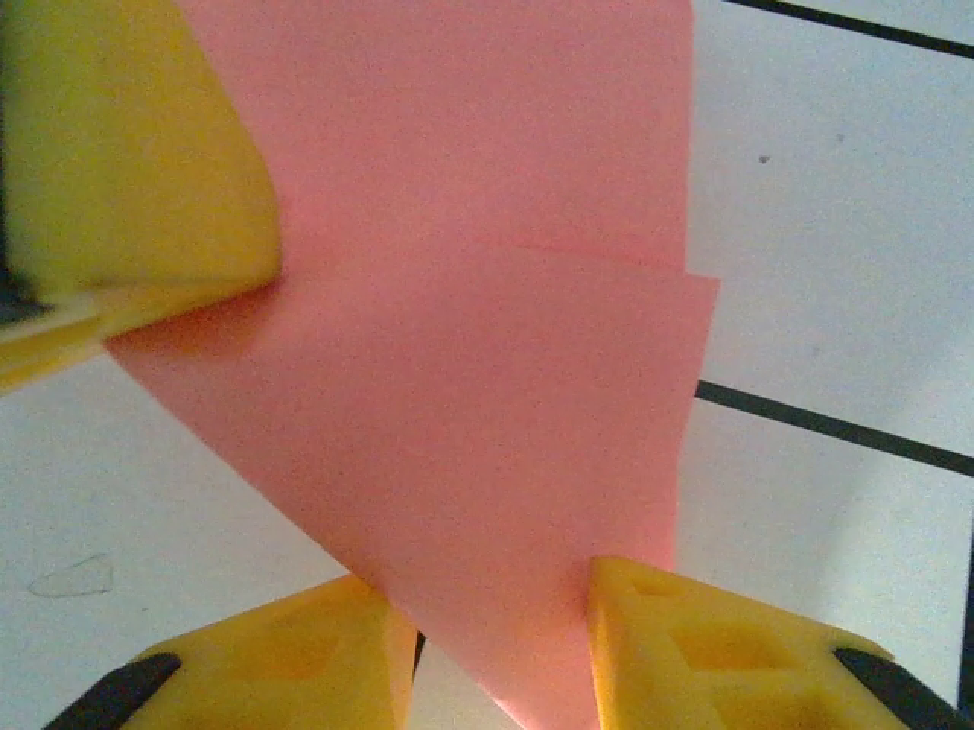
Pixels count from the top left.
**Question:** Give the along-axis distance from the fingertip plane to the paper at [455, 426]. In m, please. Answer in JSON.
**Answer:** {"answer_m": 0.034}

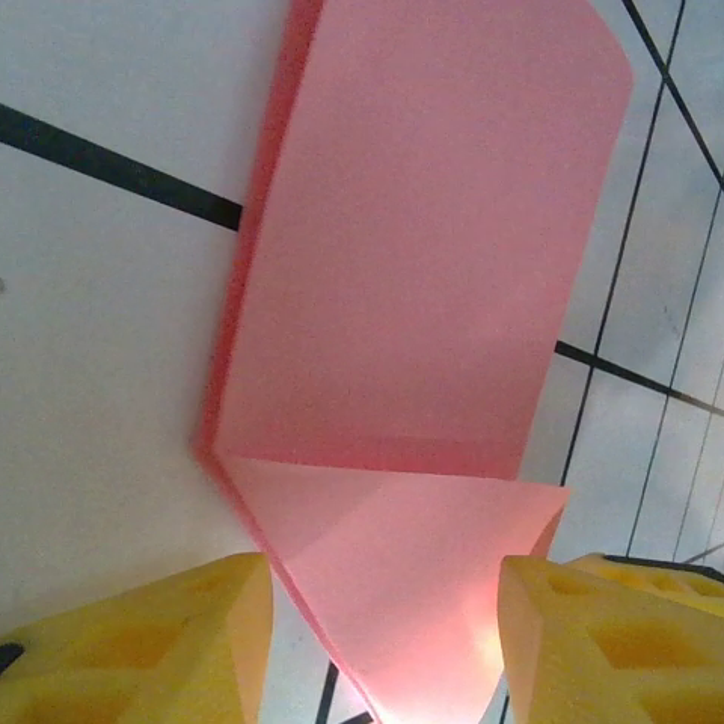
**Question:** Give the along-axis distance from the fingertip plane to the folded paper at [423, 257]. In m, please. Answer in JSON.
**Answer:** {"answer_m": 0.050}

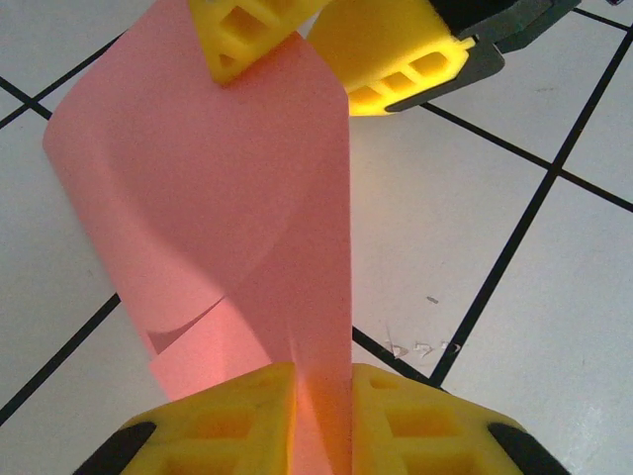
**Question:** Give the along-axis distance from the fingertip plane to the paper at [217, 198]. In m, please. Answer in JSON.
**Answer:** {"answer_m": 0.043}

